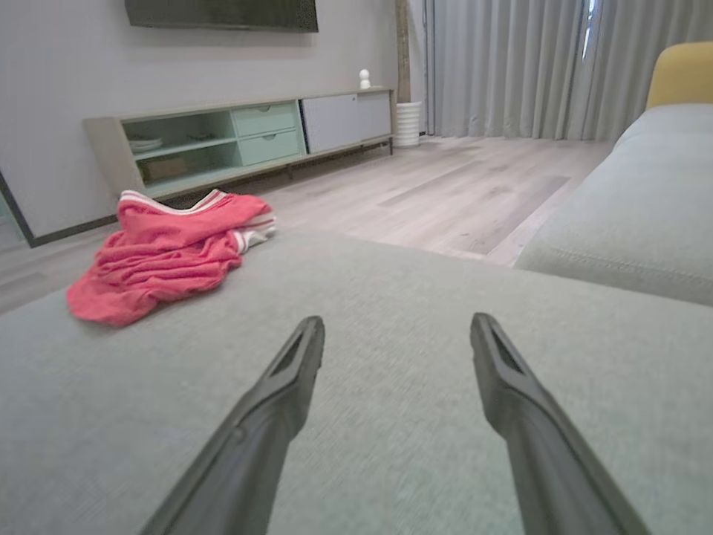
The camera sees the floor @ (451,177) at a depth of 224.4 cm.
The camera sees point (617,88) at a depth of 279.5 cm.
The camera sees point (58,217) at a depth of 189.5 cm.
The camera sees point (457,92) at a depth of 365.5 cm.
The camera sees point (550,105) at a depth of 315.5 cm.
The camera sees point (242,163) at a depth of 215.0 cm.
